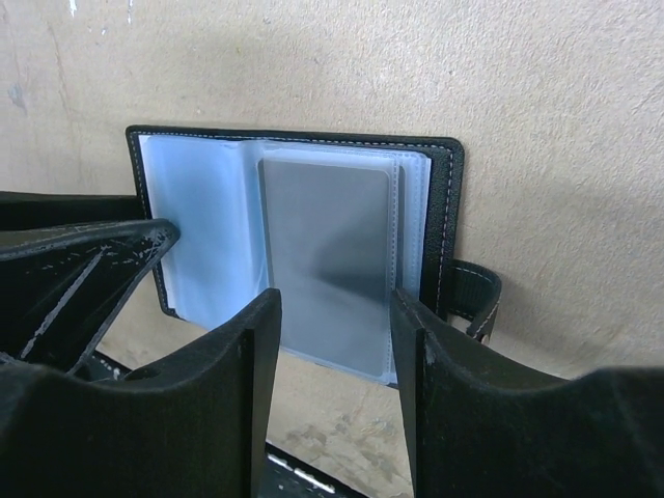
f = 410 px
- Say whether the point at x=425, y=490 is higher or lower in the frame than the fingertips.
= lower
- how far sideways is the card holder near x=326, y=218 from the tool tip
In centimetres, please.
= left by 0.4
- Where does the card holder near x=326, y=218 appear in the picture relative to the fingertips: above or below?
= above
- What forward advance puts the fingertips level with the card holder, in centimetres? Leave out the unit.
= 2.6
